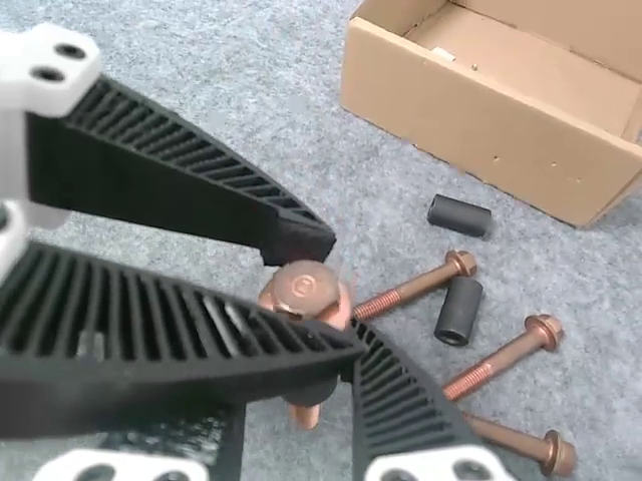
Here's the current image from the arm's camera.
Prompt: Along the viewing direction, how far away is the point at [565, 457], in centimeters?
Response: 20.0

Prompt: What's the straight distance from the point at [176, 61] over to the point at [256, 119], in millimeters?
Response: 82

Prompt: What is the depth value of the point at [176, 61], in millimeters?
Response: 337

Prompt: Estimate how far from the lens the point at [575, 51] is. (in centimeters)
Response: 38.0

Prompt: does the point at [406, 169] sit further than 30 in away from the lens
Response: No

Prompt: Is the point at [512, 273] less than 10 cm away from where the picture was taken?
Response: No

